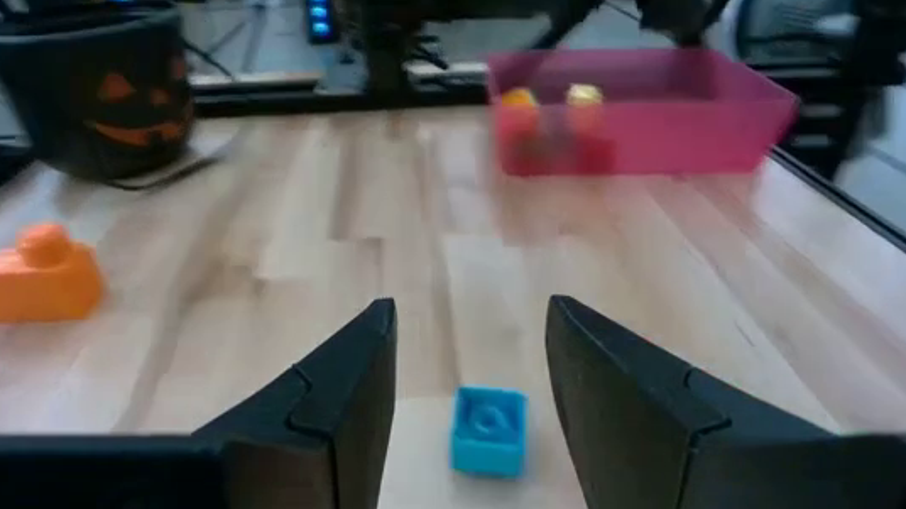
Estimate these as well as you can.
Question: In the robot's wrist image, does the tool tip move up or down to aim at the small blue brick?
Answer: Down

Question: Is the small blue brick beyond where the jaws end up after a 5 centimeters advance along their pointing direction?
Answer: Yes

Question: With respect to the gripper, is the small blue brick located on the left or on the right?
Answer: Right

